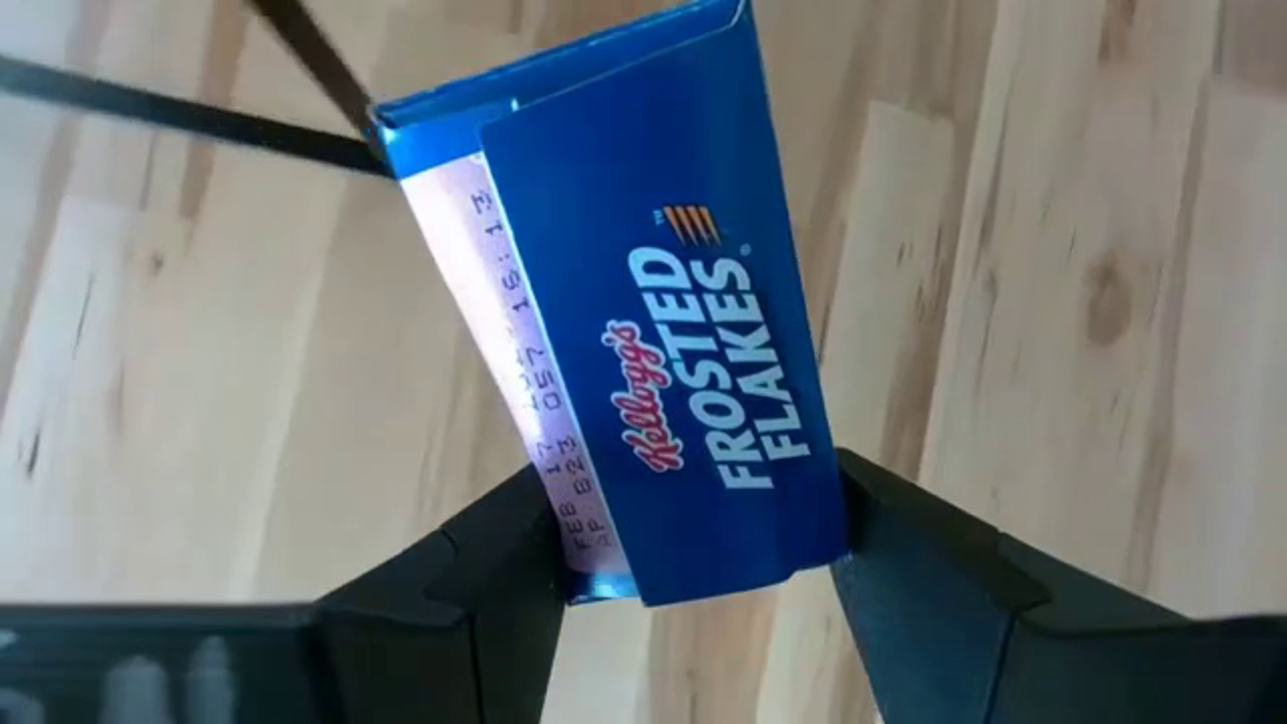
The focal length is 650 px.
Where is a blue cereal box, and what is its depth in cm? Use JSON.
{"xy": [588, 171], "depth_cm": 7.2}
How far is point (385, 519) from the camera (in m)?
0.222
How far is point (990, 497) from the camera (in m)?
0.245
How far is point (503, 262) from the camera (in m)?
0.077
